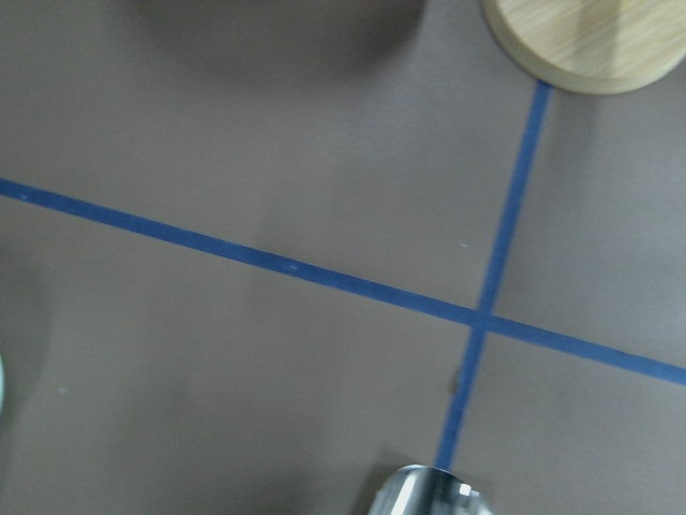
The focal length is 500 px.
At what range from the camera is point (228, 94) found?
1.022 feet

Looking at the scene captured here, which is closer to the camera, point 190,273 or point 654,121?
point 190,273

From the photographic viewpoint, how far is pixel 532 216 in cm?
31.0

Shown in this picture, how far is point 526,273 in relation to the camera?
30.5cm

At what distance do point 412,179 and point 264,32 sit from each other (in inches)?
5.27

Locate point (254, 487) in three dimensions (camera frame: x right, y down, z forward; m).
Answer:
(-0.051, 0.132, 0.283)

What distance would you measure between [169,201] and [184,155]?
0.099ft

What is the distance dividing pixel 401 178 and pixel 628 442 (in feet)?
0.685

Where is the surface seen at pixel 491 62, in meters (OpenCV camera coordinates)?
(0.095, -0.125, 0.321)

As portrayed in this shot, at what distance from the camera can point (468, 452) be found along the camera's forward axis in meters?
0.290

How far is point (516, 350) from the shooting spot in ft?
0.980

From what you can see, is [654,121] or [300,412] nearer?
[300,412]

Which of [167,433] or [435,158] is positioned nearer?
[167,433]

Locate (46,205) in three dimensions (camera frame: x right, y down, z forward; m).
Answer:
(-0.179, -0.030, 0.298)

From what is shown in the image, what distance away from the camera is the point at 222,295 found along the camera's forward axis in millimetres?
296

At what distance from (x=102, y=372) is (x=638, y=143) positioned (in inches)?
14.17

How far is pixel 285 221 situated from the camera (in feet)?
0.994

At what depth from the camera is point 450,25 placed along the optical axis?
1.060ft

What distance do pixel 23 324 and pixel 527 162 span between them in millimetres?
321

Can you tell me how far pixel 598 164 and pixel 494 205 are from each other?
74 millimetres

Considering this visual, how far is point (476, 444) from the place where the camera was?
0.291 meters
